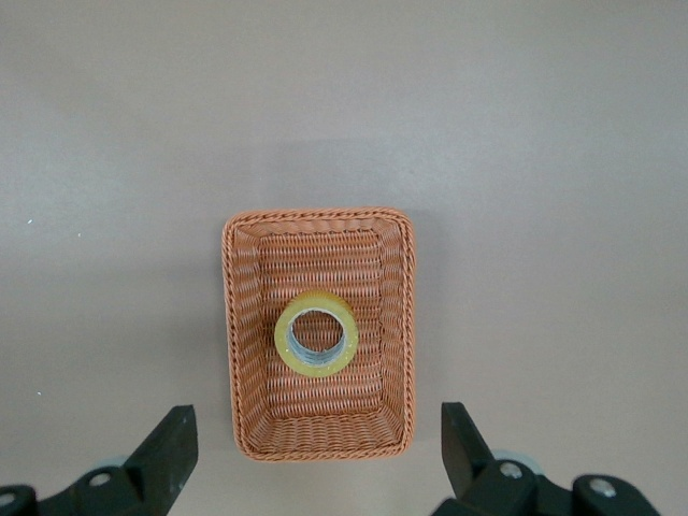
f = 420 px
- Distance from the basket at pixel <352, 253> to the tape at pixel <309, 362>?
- about 6.3 inches
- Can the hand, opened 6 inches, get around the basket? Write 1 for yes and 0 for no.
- 0
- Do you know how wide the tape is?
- about 4.3 inches
